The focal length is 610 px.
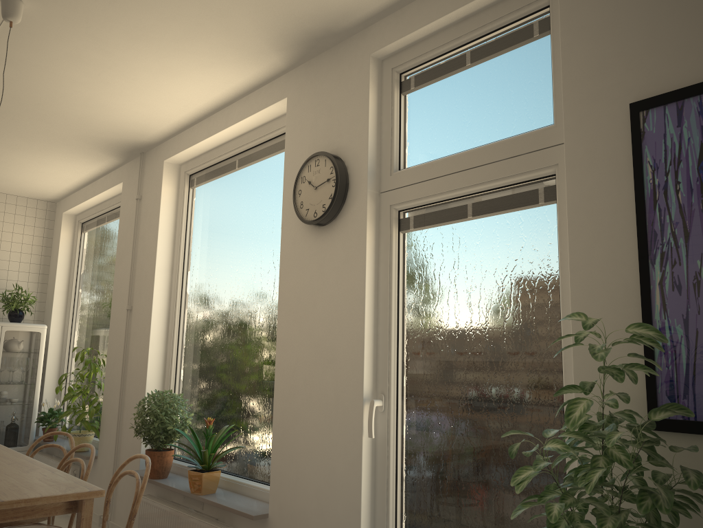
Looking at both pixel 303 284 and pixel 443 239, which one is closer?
pixel 443 239

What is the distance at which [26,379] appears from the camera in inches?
224

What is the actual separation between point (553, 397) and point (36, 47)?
3088 mm

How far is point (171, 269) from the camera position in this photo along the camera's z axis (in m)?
4.51

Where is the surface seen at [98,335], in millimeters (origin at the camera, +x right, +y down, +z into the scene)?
(-2308, 689, 5555)

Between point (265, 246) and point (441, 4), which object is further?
point (265, 246)

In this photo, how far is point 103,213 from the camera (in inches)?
231

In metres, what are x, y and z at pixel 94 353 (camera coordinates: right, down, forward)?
(-2.35, 0.85, 5.57)

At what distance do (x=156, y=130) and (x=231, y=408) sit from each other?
6.75 ft

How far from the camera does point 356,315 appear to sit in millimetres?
2763

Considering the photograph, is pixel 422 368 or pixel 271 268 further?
pixel 271 268

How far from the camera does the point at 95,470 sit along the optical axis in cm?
474

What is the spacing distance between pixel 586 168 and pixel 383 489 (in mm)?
1556

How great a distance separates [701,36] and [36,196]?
6158mm

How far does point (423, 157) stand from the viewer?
9.02ft

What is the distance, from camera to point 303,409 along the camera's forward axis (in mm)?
2960

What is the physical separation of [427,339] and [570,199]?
872mm

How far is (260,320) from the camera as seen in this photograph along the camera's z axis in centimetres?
364

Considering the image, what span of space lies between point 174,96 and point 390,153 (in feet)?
5.52

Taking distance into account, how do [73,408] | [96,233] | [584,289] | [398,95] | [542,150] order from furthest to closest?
[96,233] > [73,408] > [398,95] > [542,150] > [584,289]

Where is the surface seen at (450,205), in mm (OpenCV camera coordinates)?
(420, -228, 2595)

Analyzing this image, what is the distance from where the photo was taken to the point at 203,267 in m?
4.25

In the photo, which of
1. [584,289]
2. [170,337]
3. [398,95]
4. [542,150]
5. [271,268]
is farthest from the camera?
[170,337]
